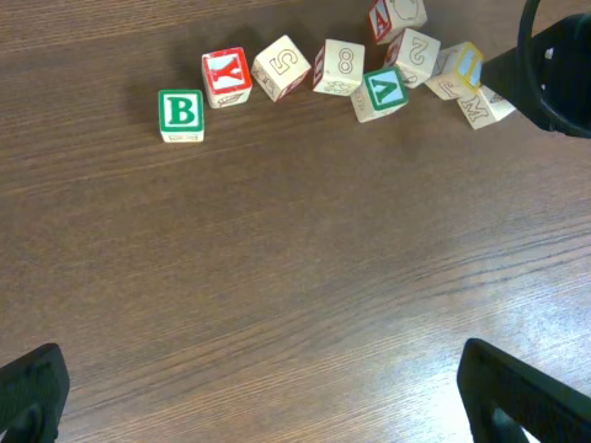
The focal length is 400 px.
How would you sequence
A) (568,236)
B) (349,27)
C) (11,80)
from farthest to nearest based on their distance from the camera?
(568,236), (349,27), (11,80)

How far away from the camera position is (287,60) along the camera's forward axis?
0.289 metres

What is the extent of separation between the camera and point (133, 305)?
0.941ft

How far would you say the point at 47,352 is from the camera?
3.28 inches

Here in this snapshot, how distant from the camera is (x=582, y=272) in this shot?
1.239 feet

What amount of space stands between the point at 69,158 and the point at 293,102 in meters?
0.175

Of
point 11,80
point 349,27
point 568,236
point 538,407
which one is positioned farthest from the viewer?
point 568,236

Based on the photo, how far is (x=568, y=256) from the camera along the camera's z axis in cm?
37.5

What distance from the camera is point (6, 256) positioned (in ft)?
0.880

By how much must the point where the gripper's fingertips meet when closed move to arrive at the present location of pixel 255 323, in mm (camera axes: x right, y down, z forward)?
(-23, 45, 212)

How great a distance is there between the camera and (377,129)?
336 millimetres

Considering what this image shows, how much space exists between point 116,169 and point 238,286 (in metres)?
0.127

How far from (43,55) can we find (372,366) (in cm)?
34.7

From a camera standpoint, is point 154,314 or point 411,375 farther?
point 411,375

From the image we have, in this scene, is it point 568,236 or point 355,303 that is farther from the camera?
point 568,236

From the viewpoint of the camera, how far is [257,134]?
0.313 m

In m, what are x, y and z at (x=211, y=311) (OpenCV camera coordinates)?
(-0.064, 0.069, 0.300)

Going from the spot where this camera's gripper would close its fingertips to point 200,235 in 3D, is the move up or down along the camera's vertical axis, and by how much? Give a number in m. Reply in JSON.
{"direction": "up", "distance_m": 0.023}

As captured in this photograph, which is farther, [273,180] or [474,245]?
[474,245]

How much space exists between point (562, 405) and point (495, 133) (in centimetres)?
33.9

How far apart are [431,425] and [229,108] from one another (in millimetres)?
306

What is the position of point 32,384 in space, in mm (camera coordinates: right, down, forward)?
(-54, 33, 77)

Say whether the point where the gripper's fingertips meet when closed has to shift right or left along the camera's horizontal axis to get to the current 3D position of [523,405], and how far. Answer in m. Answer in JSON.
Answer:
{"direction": "right", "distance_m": 0.050}

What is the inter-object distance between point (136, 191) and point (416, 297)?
24.0 centimetres

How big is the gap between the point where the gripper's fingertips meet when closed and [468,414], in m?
0.049

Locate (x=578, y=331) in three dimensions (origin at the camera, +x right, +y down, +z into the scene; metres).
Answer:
(0.252, 0.099, 0.374)

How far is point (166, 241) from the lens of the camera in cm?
29.4
